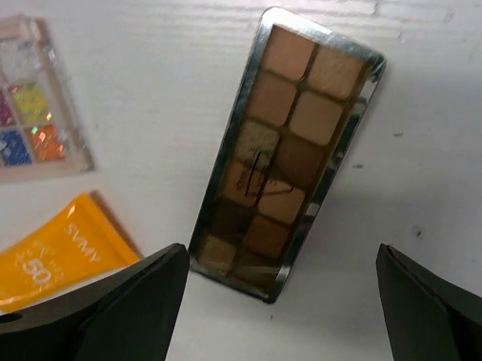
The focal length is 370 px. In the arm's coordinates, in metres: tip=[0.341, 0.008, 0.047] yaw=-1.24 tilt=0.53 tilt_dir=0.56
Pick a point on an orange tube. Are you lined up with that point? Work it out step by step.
Orange tube: at (78, 247)
Where the gripper would land: (293, 223)
Offset right in the image ≈ -0.112 m
Offset up in the image ≈ -0.019 m
Image right, in the arm's axes = (cos(yaw), sin(yaw)) = (cos(-1.24), sin(-1.24)) = (0.325, -0.946)
Image up, in the arm's axes = (-sin(yaw), cos(yaw)) = (0.946, 0.325)
Move = offset right × image right + offset up × image up = -0.112 × (0.325, -0.946) + (-0.019) × (0.946, 0.325) = (-0.054, 0.100) m
Target = tip + move = (0.341, 0.008) + (-0.054, 0.100) = (0.287, 0.108) m
Length of the move = √((-0.054)² + 0.100²) = 0.114 m
Lined up (within 0.02 m)? 0.114 ≥ 0.02, so no
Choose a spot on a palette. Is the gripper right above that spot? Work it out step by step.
Palette: at (311, 80)
Where the gripper would land: (293, 223)
Offset right in the image ≈ 0.007 m
Offset up in the image ≈ 0.065 m
Image right, in the arm's axes = (cos(yaw), sin(yaw)) = (cos(-1.24), sin(-1.24)) = (0.325, -0.946)
Image up, in the arm's axes = (-sin(yaw), cos(yaw)) = (0.946, 0.325)
Move = offset right × image right + offset up × image up = 0.007 × (0.325, -0.946) + 0.065 × (0.946, 0.325) = (0.064, 0.015) m
Target = tip + move = (0.341, 0.008) + (0.064, 0.015) = (0.405, 0.023) m
Length of the move = √(0.064² + 0.015²) = 0.066 m
Lined up (within 0.02 m)? 0.066 ≥ 0.02, so no
